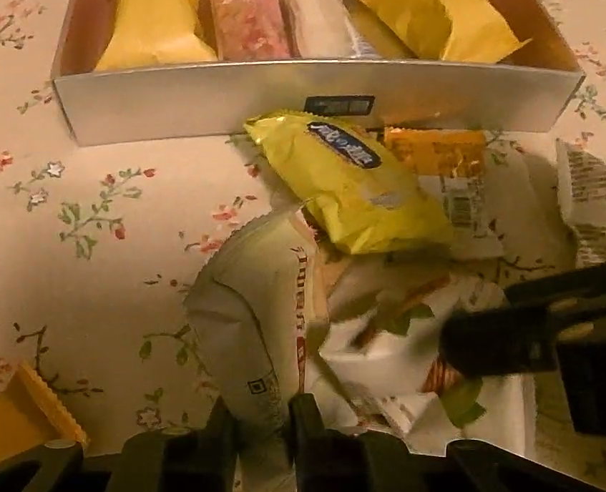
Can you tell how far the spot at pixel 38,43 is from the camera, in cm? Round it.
27

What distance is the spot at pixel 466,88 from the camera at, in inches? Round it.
9

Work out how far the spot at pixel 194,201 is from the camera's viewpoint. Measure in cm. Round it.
23

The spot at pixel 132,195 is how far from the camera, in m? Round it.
0.23

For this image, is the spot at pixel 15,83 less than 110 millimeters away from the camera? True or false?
false

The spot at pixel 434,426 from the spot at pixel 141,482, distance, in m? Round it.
0.10

